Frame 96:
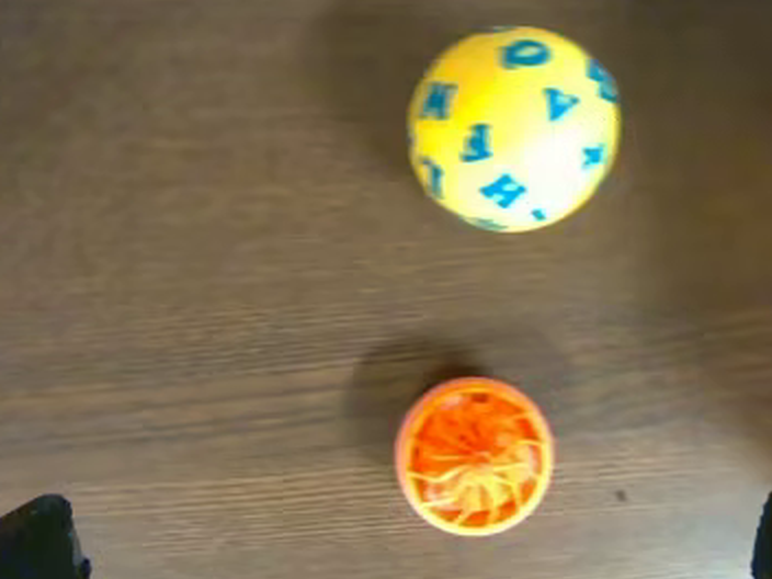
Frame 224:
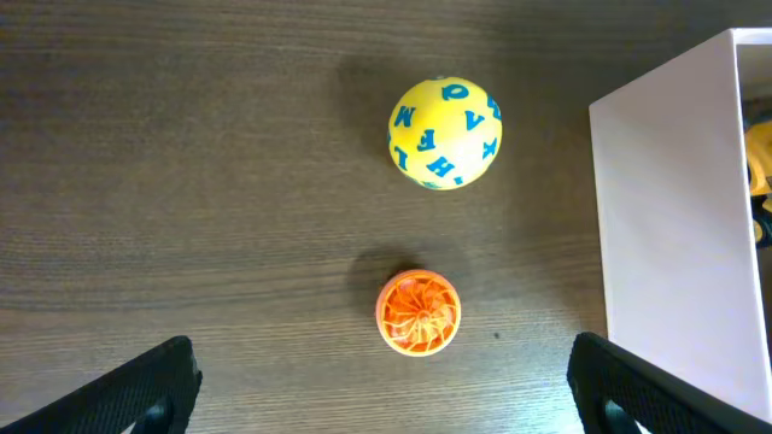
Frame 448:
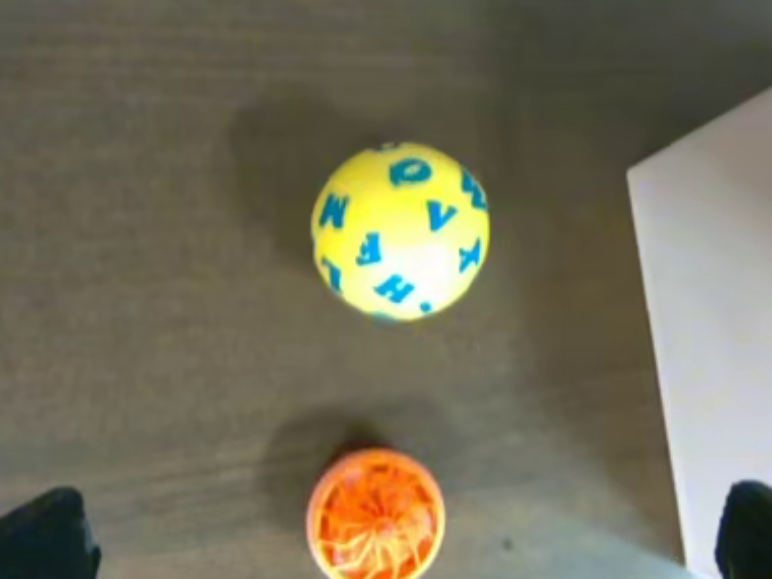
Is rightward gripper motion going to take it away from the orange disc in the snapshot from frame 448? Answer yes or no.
Yes

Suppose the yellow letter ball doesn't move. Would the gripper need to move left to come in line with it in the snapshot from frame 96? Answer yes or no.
No

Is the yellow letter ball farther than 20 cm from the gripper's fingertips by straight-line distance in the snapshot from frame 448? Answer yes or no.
No

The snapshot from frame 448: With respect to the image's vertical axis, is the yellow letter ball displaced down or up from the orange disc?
Up

